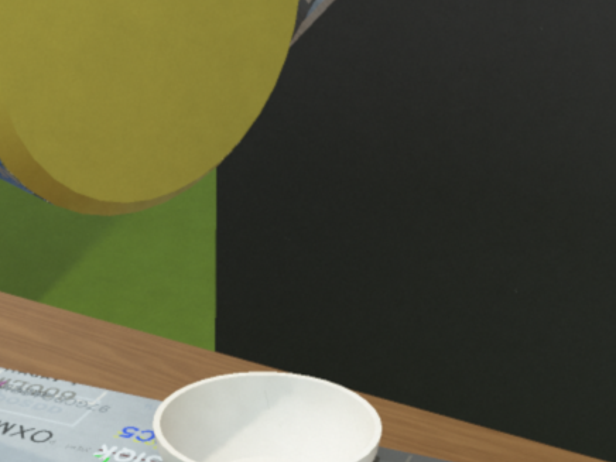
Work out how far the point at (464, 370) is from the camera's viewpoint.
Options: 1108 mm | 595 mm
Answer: 1108 mm
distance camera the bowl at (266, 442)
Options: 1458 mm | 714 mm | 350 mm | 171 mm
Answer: 714 mm
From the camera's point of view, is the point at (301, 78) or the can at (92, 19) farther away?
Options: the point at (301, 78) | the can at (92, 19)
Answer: the point at (301, 78)
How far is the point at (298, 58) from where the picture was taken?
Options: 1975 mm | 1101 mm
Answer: 1101 mm
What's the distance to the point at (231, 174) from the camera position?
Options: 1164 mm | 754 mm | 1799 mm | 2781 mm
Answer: 1164 mm
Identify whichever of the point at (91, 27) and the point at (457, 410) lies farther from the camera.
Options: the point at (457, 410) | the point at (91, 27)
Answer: the point at (457, 410)
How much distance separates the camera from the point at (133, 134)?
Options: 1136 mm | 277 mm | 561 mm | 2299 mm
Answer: 277 mm
